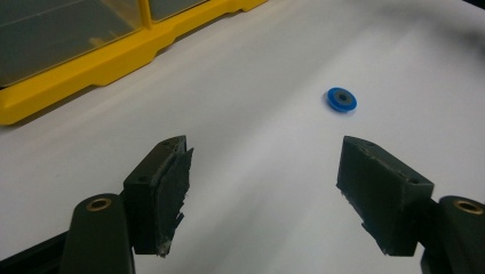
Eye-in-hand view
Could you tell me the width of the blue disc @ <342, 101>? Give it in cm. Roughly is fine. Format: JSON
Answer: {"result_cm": 3}
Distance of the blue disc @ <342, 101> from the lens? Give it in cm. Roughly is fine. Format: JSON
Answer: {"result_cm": 24}
